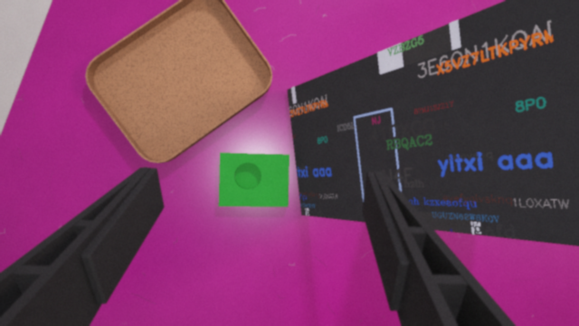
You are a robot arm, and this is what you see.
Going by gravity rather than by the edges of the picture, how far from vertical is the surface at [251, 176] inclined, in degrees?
~90 deg

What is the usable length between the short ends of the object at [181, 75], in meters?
~0.14 meters

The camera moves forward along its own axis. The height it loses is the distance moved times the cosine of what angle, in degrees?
~5 deg

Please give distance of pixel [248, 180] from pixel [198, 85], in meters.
~0.10 meters

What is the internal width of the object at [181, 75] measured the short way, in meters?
~0.11 meters

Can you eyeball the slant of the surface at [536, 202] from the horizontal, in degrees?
~60 deg

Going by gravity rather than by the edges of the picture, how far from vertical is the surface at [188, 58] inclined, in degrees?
~90 deg

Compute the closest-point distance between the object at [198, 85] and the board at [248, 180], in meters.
~0.02 meters

